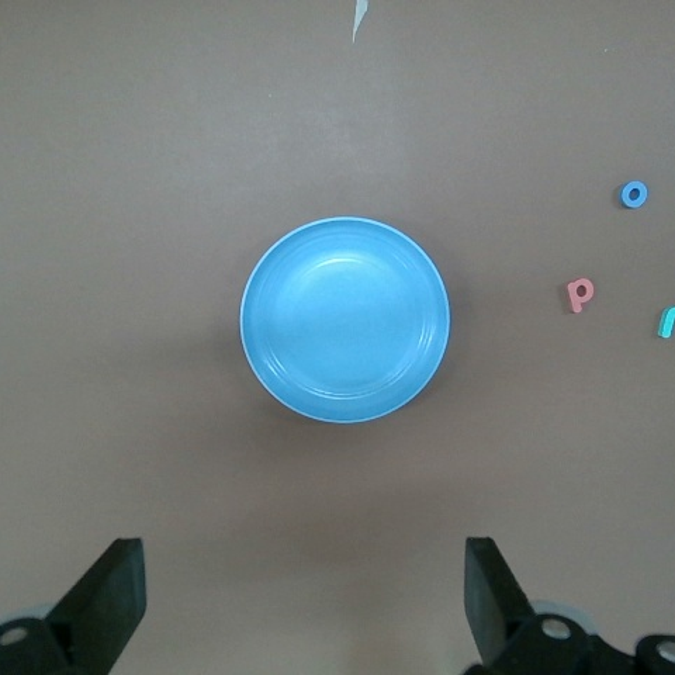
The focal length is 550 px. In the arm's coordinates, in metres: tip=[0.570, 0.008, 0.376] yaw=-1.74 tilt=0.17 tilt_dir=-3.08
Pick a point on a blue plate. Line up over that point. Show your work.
Blue plate: at (343, 322)
Going straight down, the gripper lands at: (314, 311)
Error right in the picture ≈ 0.028 m
Error up in the picture ≈ -0.011 m
Picture right, in the arm's axes = (cos(yaw), sin(yaw)) = (cos(-1.74), sin(-1.74)) = (-0.168, -0.986)
Picture up, in the arm's axes = (-sin(yaw), cos(yaw)) = (0.986, -0.168)
Move = error right * picture right + error up * picture up = 0.028 * (-0.168, -0.986) + (-0.011) * (0.986, -0.168) = (-0.016, -0.026) m
Target = tip + move = (0.570, 0.008) + (-0.016, -0.026) = (0.554, -0.018) m
Length of the move = sqrt((-0.016)^2 + (-0.026)^2) = 0.031 m
Already lined up (within 0.02 m)? 0.031 >= 0.02, so no
